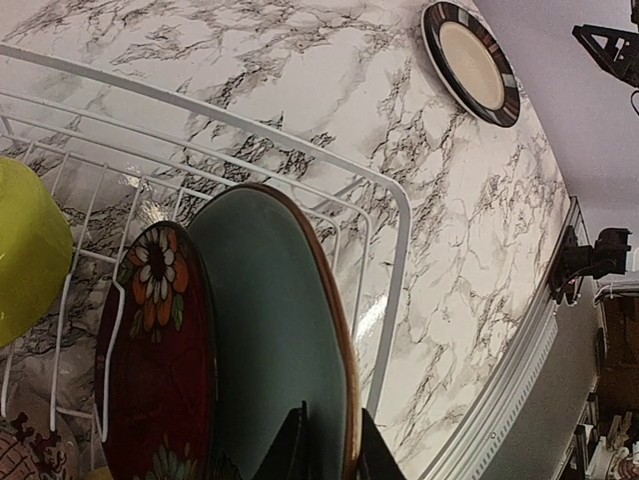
Of the point at [526, 201] and the point at [47, 119], is the latter farther from the camera? (yes/no) Answer: no
Check which of the point at [195, 92] and the point at [414, 375] is farther from the camera. Answer: the point at [414, 375]
does the point at [451, 246] sit further than 900 millimetres away from the lens
(yes/no) Answer: no
